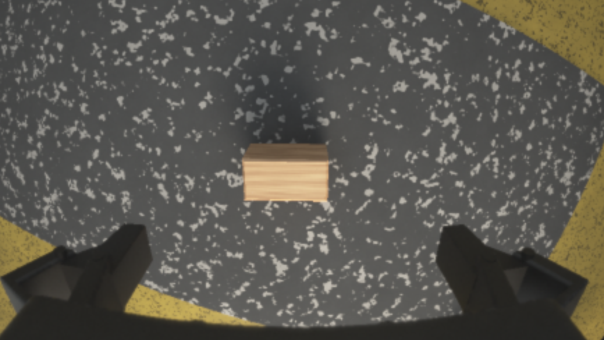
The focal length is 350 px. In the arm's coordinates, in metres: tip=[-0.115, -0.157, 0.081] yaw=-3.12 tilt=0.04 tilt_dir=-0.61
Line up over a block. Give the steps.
Block: pixel (285, 172)
Spot straight below the gripper: (299, 173)
Offset right in the image ≈ -0.006 m
Offset up in the image ≈ 0.001 m
Image right, in the arm's axes = (cos(yaw), sin(yaw)) = (cos(-3.12), sin(-3.12)) = (-1.000, -0.022)
Image up, in the arm's axes = (-sin(yaw), cos(yaw)) = (0.022, -1.000)
Move = offset right × image right + offset up × image up = -0.006 × (-1.000, -0.022) + 0.001 × (0.022, -1.000) = (0.006, -0.001) m
New position = tip + move = (-0.115, -0.157) + (0.006, -0.001) = (-0.109, -0.158) m
Length of the move = √(0.006² + (-0.001)²) = 0.006 m
Lined up before the move (within 0.02 m)? 0.006 < 0.02, so yes
